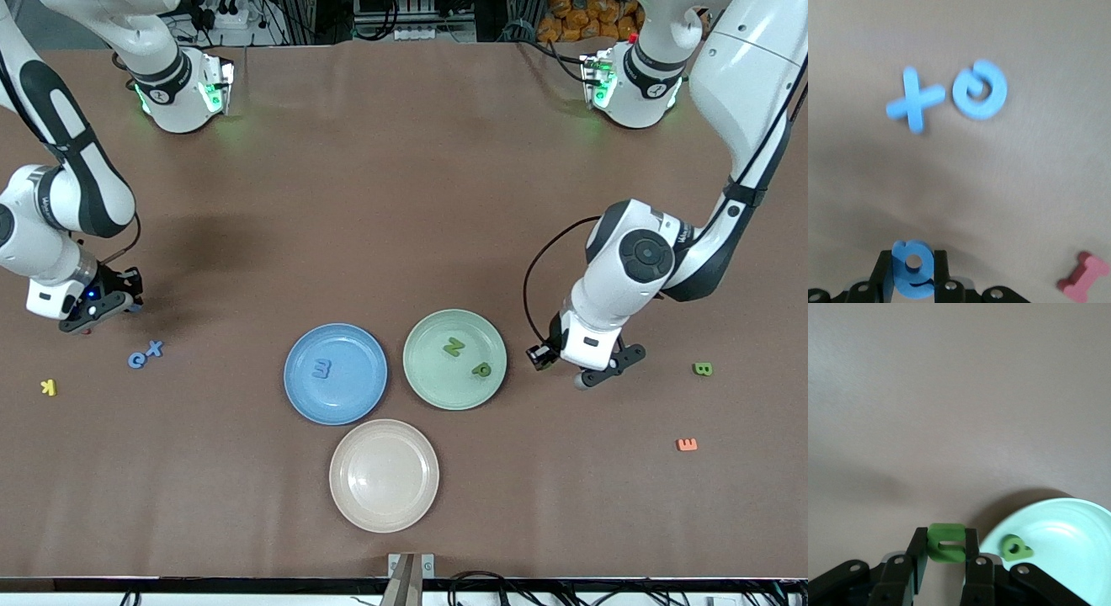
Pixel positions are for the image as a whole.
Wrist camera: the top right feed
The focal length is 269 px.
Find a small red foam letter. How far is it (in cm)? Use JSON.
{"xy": [1083, 277], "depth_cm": 16.9}
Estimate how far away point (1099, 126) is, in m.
0.164
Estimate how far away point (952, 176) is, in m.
0.174
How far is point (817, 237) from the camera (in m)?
0.185
